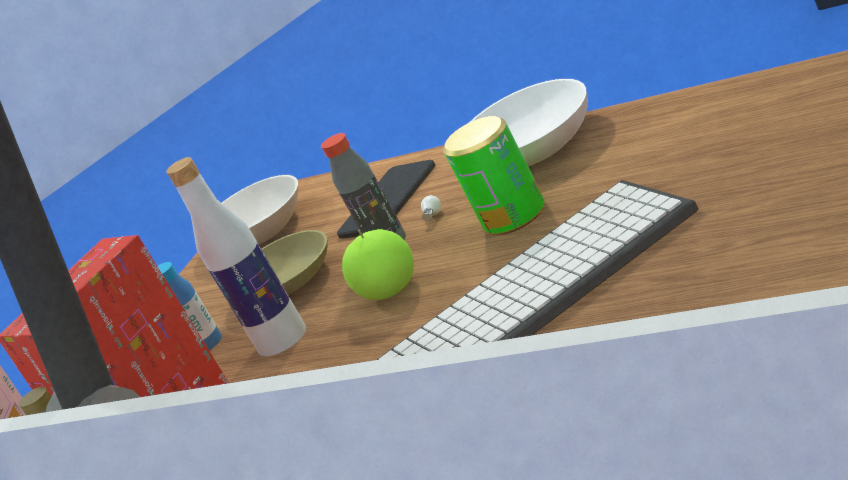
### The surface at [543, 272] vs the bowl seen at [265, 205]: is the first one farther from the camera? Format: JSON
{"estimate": false}

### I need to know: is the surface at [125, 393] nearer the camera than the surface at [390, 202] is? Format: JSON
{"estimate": true}

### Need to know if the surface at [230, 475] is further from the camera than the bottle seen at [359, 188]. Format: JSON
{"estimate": false}

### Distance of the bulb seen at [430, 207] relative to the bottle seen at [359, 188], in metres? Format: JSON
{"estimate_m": 0.09}

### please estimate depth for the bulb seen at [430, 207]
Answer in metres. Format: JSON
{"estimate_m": 2.03}

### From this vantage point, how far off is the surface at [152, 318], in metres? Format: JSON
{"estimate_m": 1.83}

